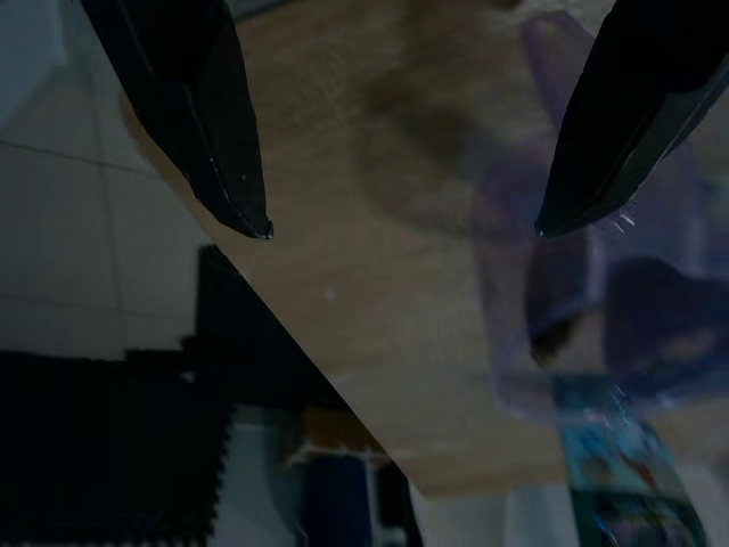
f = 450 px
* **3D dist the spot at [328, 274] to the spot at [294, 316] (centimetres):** 4.9
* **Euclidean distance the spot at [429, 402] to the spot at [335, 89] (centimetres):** 32.4
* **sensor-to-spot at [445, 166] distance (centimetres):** 20.6
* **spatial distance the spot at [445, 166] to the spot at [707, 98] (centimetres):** 14.2
